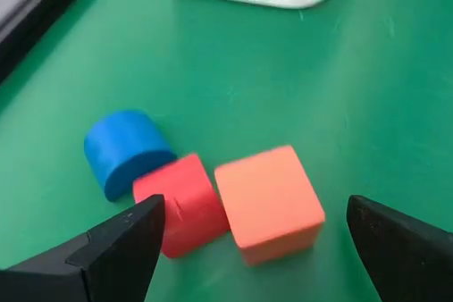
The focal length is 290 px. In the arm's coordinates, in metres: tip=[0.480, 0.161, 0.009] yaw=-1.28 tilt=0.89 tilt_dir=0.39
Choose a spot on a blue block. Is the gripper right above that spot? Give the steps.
Blue block: at (124, 153)
Spot straight below the gripper: (256, 214)
Error right in the picture ~ -0.052 m
Error up in the picture ~ 0.025 m
Picture right, in the arm's axes = (cos(yaw), sin(yaw)) = (cos(-1.28), sin(-1.28)) = (0.287, -0.958)
Picture up, in the arm's axes = (-sin(yaw), cos(yaw)) = (0.958, 0.287)
Move = error right * picture right + error up * picture up = -0.052 * (0.287, -0.958) + 0.025 * (0.958, 0.287) = (0.009, 0.057) m
Target = tip + move = (0.480, 0.161) + (0.009, 0.057) = (0.489, 0.218) m
Distance to move = sqrt(0.009**2 + 0.057**2) = 0.058 m
Lined up (within 0.02 m)? 0.058 >= 0.02, so no
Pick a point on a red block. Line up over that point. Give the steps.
Red block: at (179, 205)
Spot straight below the gripper: (256, 214)
Error right in the picture ~ -0.027 m
Error up in the picture ~ 0.001 m
Picture right, in the arm's axes = (cos(yaw), sin(yaw)) = (cos(-1.28), sin(-1.28)) = (0.287, -0.958)
Picture up, in the arm's axes = (-sin(yaw), cos(yaw)) = (0.958, 0.287)
Move = error right * picture right + error up * picture up = -0.027 * (0.287, -0.958) + 0.001 * (0.958, 0.287) = (-0.007, 0.026) m
Target = tip + move = (0.480, 0.161) + (-0.007, 0.026) = (0.473, 0.187) m
Distance to move = sqrt((-0.007)**2 + 0.026**2) = 0.027 m
Lined up before moving (within 0.02 m)? 0.027 >= 0.02, so no
